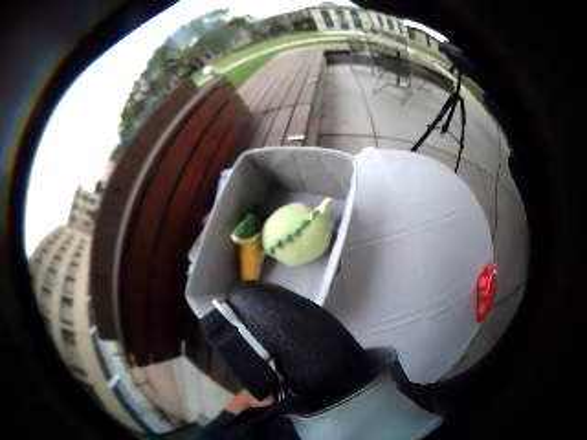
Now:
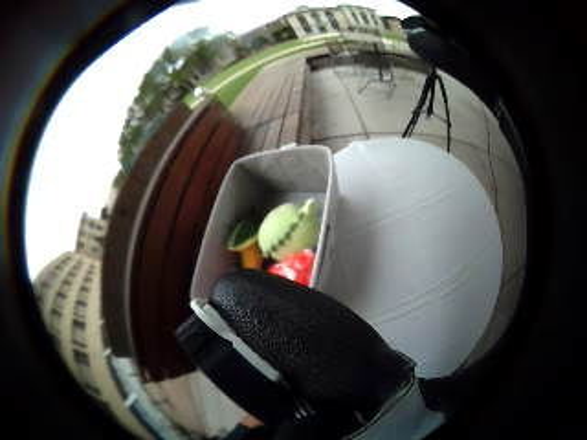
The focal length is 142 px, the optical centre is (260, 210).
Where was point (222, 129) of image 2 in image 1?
[228, 111]
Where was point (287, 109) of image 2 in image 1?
[298, 99]
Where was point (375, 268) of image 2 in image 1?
[373, 282]
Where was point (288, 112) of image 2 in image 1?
[299, 103]
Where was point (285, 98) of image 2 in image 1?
[297, 88]
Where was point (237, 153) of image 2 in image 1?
[242, 137]
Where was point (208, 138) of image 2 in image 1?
[212, 119]
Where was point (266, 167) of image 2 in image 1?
[279, 163]
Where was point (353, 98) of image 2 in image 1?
[367, 98]
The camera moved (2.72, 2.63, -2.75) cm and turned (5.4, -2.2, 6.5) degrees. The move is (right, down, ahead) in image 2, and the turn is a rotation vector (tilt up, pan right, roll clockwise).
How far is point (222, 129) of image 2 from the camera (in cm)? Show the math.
In image 1: (228, 111)
Lens distortion: too large to triangulate
Depth by eye ≈ 123.3 cm
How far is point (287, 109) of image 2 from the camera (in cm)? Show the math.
In image 1: (298, 99)
Lens distortion: too large to triangulate
Depth by eye ≈ 130.4 cm
